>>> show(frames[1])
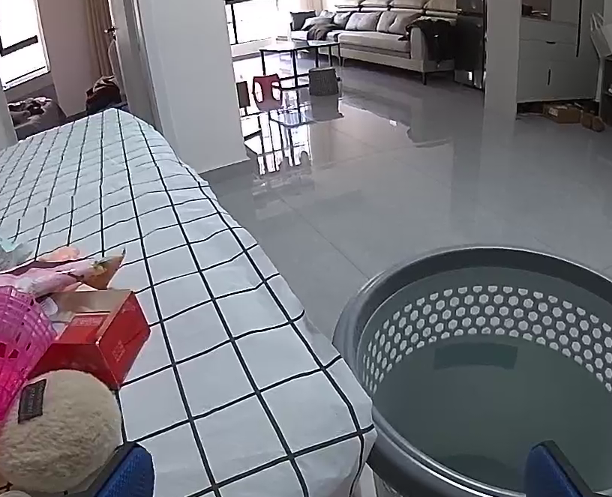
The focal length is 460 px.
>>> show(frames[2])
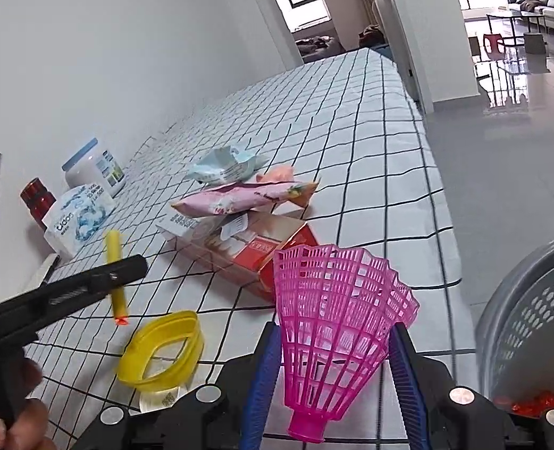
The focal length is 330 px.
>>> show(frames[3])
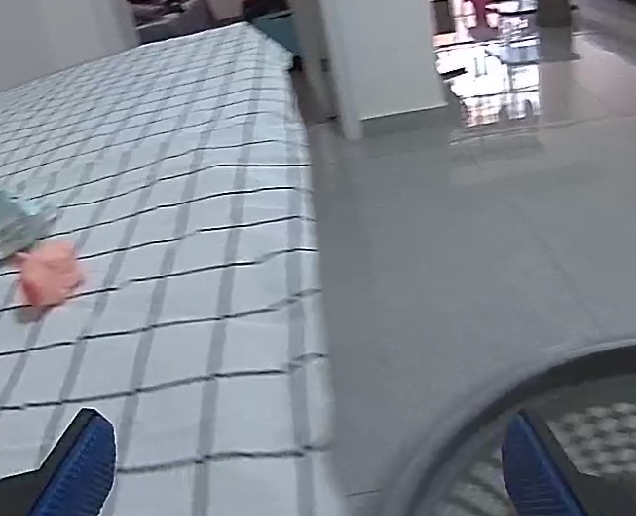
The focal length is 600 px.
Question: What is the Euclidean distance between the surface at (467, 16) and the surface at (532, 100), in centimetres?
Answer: Close to 172.3 centimeters.

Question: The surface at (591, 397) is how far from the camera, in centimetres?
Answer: Approximately 26.9 centimeters.

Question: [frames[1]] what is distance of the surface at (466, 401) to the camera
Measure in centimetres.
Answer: It's about 43.1 centimeters away.

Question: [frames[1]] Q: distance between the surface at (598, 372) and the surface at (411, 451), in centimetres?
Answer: Roughly 24.5 centimeters in a straight line.

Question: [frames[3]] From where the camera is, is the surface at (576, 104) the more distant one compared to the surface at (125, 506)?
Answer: Yes

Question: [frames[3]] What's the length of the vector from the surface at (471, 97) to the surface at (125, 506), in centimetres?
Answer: 270.6 centimeters

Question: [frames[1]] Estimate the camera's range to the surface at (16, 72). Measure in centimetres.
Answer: 485.2 centimeters from the camera.

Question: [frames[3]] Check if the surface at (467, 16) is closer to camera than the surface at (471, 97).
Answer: No

